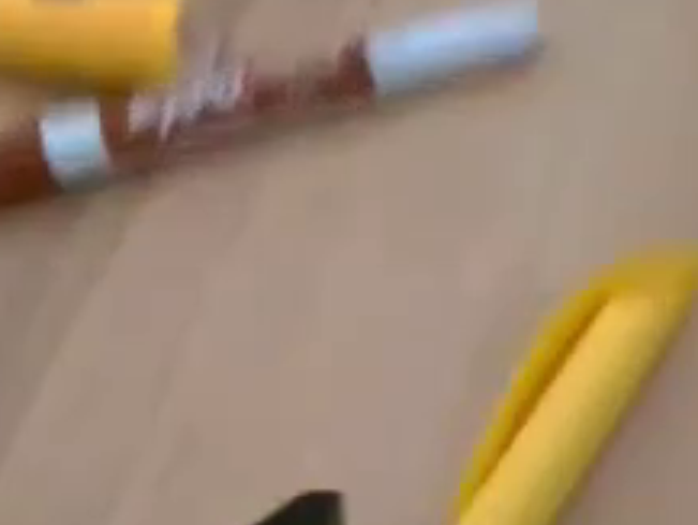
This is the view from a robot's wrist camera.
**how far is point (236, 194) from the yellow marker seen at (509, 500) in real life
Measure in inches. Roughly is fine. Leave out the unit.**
3

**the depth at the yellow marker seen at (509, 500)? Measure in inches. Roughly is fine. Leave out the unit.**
6

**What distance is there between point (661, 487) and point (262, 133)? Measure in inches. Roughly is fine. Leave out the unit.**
4

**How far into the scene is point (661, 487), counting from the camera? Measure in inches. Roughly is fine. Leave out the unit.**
6

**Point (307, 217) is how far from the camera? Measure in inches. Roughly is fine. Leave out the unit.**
7

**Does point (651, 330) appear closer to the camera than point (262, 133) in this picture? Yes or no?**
Yes

